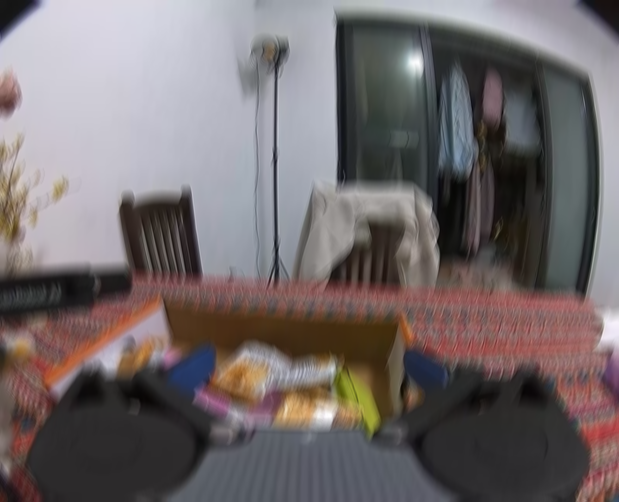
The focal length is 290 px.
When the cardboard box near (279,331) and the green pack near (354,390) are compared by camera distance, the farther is the cardboard box.
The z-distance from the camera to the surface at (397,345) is 31.0 cm.
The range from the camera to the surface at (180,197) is 108.1 cm.
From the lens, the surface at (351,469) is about 4.4 cm away.
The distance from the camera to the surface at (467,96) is 190.3 cm.
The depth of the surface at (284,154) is 169.5 cm.
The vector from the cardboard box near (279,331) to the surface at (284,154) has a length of 160.0 cm.
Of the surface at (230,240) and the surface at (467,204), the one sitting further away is the surface at (467,204).
